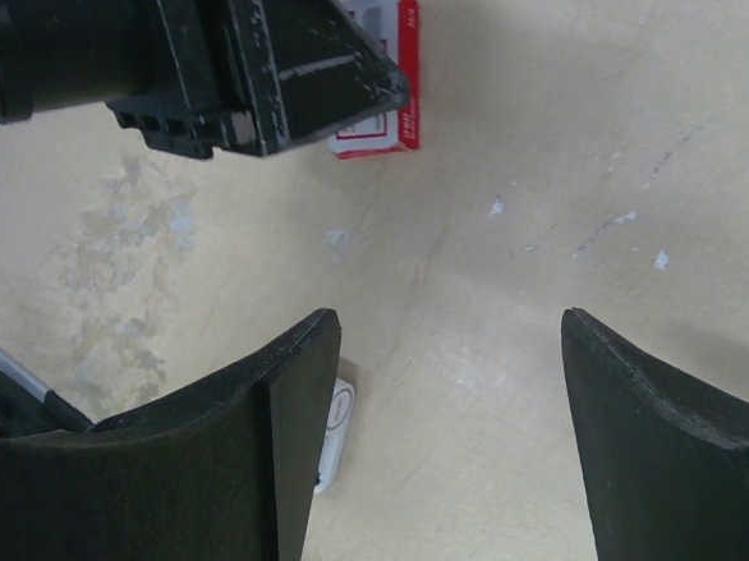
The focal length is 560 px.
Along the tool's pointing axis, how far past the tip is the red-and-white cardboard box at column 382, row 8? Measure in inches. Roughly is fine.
About 6 inches.
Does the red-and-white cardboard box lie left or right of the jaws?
Left.
